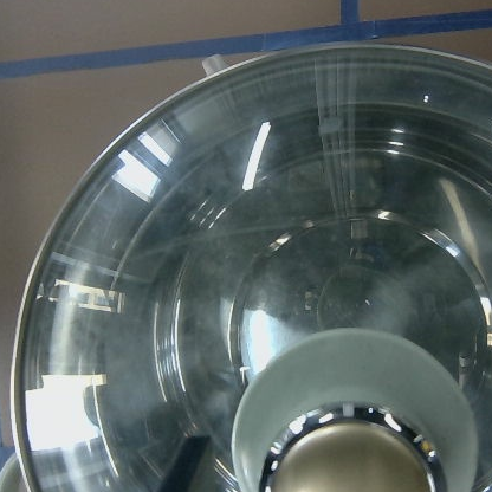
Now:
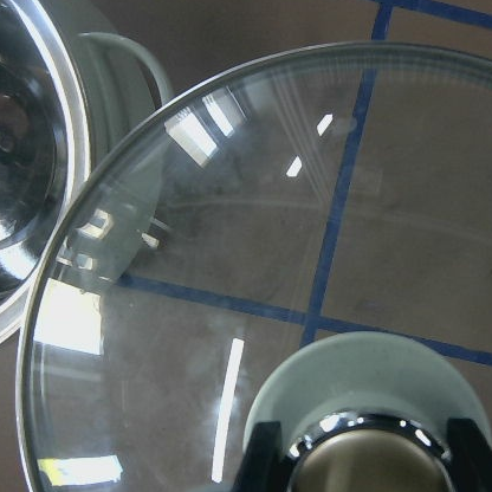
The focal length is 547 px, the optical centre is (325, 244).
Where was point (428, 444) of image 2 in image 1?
moved
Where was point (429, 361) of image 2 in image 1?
moved
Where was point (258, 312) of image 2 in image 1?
out of view
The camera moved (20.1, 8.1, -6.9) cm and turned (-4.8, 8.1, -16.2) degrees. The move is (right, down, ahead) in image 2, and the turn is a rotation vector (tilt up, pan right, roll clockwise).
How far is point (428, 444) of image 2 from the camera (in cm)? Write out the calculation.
Same point in image 1: it moved, so can't triangulate
Estimated depth ≈ 13.1 cm
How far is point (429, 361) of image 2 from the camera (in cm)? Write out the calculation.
Same point in image 1: it moved, so can't triangulate
Estimated depth ≈ 15.6 cm
